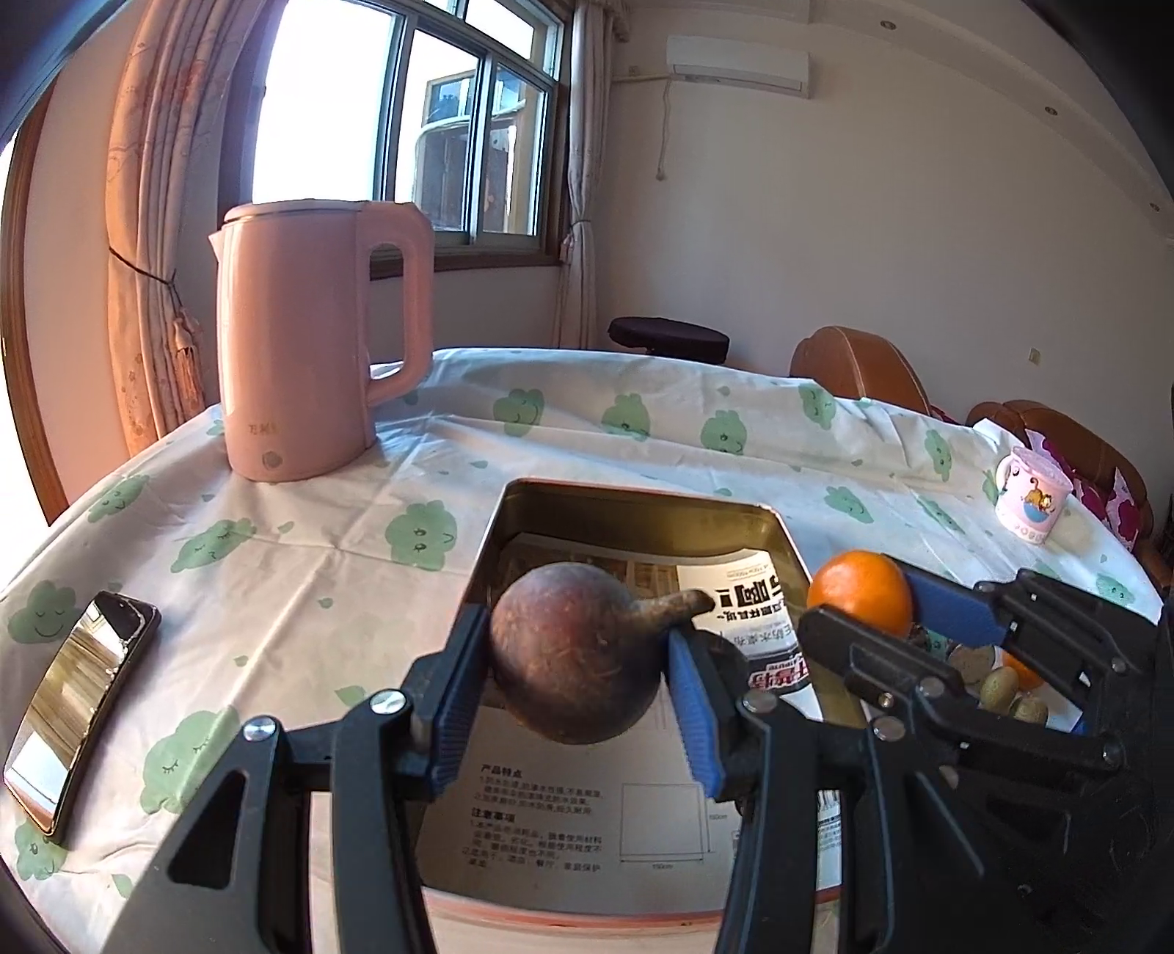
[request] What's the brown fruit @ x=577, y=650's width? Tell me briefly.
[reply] 4.2 centimeters wide.
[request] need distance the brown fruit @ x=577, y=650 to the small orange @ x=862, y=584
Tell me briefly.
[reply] Around 8.5 centimeters.
